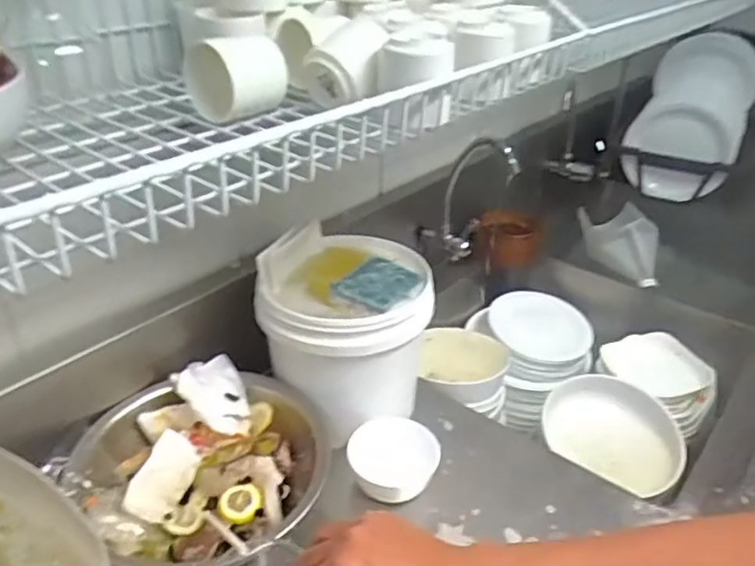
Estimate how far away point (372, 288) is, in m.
0.776
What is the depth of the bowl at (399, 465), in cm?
75.2
